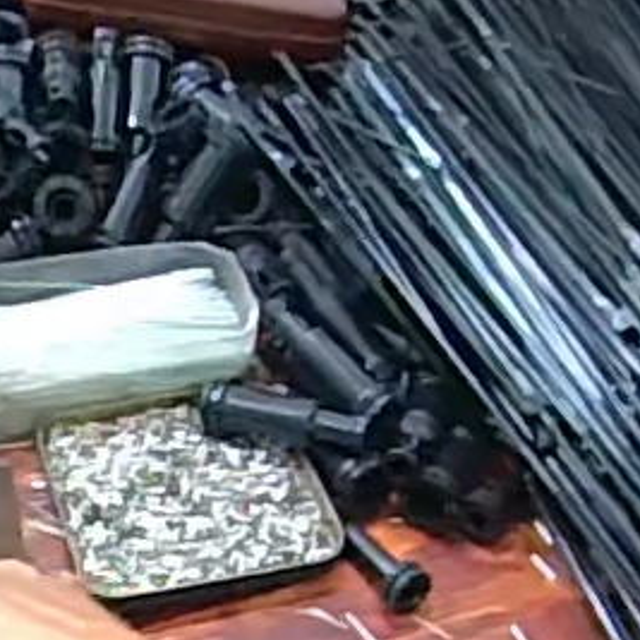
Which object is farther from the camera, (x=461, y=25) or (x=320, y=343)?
(x=461, y=25)

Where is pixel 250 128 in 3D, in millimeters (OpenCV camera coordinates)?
(-30, -84, 596)

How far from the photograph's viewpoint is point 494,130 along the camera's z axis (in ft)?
1.921

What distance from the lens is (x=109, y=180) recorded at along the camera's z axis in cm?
57.7

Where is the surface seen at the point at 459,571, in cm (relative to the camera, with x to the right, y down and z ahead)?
(5.1, 9.2, 49.6)

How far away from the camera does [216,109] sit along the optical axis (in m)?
0.586

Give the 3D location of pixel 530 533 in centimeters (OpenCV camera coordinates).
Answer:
(8.0, 8.1, 51.6)

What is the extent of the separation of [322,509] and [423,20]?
0.843 feet

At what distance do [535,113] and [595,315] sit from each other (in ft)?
0.371

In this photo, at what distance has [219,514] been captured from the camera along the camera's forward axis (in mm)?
497

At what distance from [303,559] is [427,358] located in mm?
104

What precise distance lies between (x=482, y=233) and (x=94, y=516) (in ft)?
0.635

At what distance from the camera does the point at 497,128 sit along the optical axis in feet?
1.921

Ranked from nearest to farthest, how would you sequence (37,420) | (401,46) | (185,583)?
(185,583) → (37,420) → (401,46)

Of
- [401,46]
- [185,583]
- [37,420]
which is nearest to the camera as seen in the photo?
[185,583]

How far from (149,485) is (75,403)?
50 millimetres

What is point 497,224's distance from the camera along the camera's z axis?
0.552 m

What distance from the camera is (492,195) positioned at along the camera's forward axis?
0.561m

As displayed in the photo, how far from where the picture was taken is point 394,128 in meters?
0.592

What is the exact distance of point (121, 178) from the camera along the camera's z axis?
57.8 cm

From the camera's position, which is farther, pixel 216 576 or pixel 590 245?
pixel 590 245

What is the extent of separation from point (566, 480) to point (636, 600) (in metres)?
0.048

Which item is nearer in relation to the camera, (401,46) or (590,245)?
(590,245)
